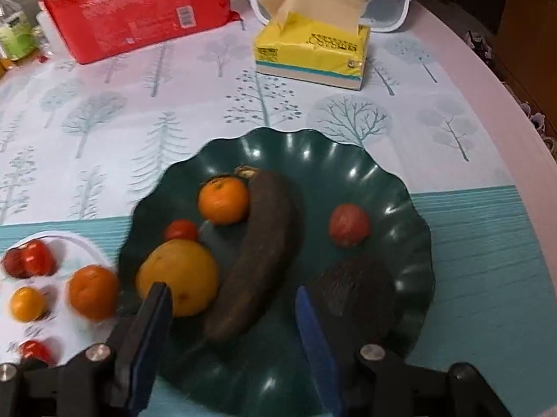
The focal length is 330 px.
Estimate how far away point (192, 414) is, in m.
0.194
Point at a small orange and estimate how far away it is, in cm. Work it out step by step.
Position in the image: (225, 201)
Opposite edges: (197, 201), (249, 200)
Size in pixels = √((249 - 197)² + (201 - 200)²) = 52 px
True size ≈ 4.1 cm
Depth = focal length · true size / size in pixels = 330 · 4.1 / 52 = 26.0 cm
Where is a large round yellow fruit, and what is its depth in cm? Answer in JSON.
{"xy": [179, 276], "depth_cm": 20.0}
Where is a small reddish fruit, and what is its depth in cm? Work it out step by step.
Position in the image: (348, 225)
Opposite edges: (349, 203), (349, 247)
Size in pixels = 247 - 203 = 44 px
True size ≈ 3.3 cm
Depth = focal length · true size / size in pixels = 330 · 3.3 / 44 = 24.8 cm
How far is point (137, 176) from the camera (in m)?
0.322
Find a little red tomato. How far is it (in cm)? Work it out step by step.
Position in the image: (182, 231)
Opposite edges: (165, 229), (197, 230)
Size in pixels = √((197 - 165)² + (230 - 229)²) = 32 px
True size ≈ 2.5 cm
Depth = focal length · true size / size in pixels = 330 · 2.5 / 32 = 25.8 cm
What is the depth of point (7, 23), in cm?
47.0
